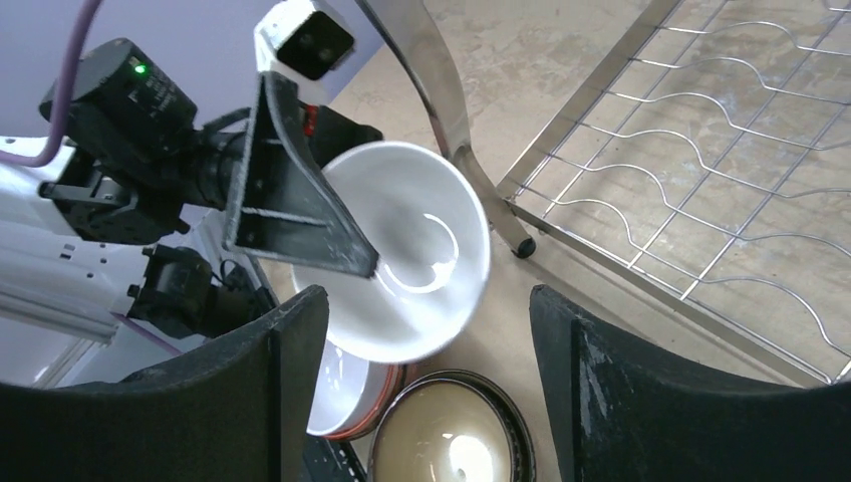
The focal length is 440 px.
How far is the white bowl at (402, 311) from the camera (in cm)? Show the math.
Physical size ≈ 11.1 cm
Edge pixels: (363, 358), (429, 150)
Size in pixels = √((429 − 363)² + (358 − 150)²) = 218 px
Distance from the camera = focal length × physical size ÷ size in pixels = 440 × 11.1 ÷ 218 = 22.4 cm
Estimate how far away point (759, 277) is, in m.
0.304
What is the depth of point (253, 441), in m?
0.088
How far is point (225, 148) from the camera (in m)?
0.281
